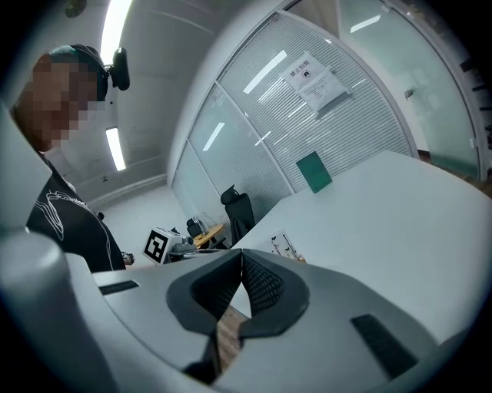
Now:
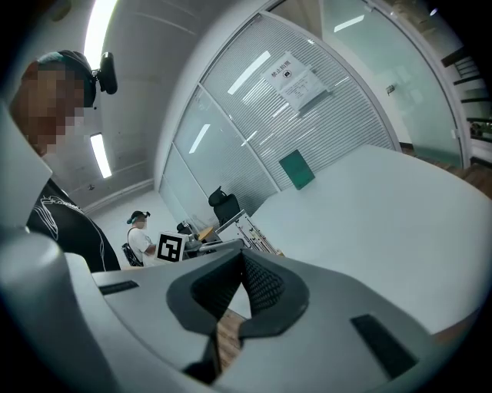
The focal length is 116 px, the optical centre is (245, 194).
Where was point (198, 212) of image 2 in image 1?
[209, 209]
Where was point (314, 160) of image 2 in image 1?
[331, 163]
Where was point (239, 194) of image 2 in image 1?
[252, 194]
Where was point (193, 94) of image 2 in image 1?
[209, 91]
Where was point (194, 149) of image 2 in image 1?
[208, 146]
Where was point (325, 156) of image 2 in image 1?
[342, 160]
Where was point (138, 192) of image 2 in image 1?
[151, 186]
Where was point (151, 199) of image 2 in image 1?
[163, 194]
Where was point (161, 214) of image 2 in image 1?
[172, 209]
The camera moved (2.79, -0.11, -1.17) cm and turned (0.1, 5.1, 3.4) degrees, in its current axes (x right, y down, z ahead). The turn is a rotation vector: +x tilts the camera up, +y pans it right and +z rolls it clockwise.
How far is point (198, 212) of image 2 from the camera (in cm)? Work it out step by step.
Match in image 1: (209, 209)
Lens distortion: small
Without the rotation = (209, 209) rotated by (-0.1, -5.1, -3.4) degrees = (198, 212)
Shift in x = 198 - 198 = 0 px, too small to triangulate
Estimated depth: about 229.7 cm
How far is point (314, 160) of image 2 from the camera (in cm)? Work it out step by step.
Match in image 1: (331, 163)
Lens distortion: too large to triangulate
Estimated depth: about 89.0 cm
